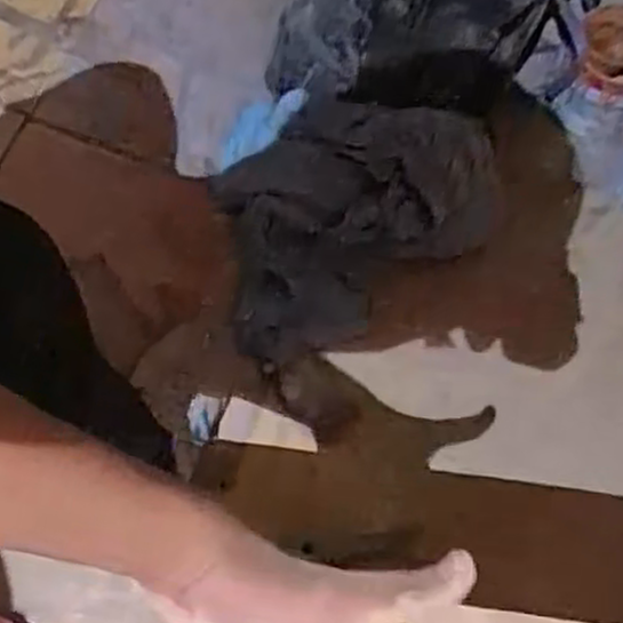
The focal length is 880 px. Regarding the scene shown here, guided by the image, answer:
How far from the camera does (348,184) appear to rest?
0.95m

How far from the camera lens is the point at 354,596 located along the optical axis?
1.142 feet

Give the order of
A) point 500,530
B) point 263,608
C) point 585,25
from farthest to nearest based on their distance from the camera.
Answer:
point 585,25, point 500,530, point 263,608

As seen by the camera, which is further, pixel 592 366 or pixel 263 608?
pixel 592 366

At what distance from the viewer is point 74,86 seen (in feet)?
3.46

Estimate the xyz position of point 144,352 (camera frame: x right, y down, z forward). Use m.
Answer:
(-0.186, 0.046, 0.960)

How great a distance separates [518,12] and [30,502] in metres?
0.75

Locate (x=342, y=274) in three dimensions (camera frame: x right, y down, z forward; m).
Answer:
(0.031, -0.039, 0.968)

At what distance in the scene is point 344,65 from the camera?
95.3 cm

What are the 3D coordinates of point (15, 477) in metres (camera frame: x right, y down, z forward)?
(-0.111, 0.062, 0.318)

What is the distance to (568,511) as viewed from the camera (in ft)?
2.98

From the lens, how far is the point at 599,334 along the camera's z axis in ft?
3.22

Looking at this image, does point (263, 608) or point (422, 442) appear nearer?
point (263, 608)

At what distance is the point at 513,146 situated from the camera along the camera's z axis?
109.1 centimetres

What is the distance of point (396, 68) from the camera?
37.98 inches

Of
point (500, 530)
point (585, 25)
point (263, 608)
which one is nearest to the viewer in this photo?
point (263, 608)

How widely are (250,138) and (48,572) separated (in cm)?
67.3

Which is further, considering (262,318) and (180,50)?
(180,50)

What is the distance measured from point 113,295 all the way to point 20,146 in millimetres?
225

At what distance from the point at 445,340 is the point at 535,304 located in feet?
0.35

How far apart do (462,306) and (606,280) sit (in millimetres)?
168

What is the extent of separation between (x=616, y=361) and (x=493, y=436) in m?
0.16

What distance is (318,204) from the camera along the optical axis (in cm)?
95.9
